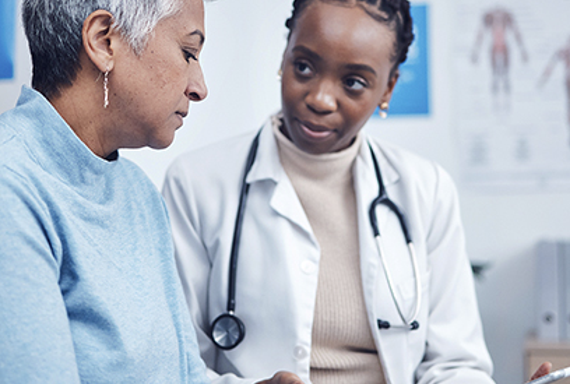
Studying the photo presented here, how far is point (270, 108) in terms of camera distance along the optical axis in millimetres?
2743

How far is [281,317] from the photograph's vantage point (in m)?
1.25

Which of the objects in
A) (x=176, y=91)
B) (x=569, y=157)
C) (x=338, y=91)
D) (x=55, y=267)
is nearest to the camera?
(x=55, y=267)

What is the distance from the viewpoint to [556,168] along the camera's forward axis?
254 cm

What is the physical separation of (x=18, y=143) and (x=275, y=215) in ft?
1.93

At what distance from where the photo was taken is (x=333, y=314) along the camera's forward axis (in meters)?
1.30

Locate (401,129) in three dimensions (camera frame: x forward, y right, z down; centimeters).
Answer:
(267, 45, -24)

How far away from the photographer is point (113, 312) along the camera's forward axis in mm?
862

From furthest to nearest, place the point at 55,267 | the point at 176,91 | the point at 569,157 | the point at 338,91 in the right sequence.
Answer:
the point at 569,157 > the point at 338,91 > the point at 176,91 > the point at 55,267

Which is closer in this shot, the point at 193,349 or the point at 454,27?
the point at 193,349

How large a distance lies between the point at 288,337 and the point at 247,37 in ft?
5.27

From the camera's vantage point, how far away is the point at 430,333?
135 centimetres

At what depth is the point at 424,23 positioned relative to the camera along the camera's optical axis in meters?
2.64

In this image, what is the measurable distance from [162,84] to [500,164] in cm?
191

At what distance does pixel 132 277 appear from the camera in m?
0.94

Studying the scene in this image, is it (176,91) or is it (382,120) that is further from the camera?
(382,120)

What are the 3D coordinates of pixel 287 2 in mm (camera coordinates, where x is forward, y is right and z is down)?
(2756, 9, -748)

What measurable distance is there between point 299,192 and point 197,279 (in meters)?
0.26

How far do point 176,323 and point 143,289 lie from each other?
0.13 m

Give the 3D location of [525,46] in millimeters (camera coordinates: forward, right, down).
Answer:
(2569, 895, -540)

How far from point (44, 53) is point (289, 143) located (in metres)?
0.59

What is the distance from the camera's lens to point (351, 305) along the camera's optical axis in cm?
130

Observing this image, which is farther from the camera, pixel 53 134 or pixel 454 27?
pixel 454 27
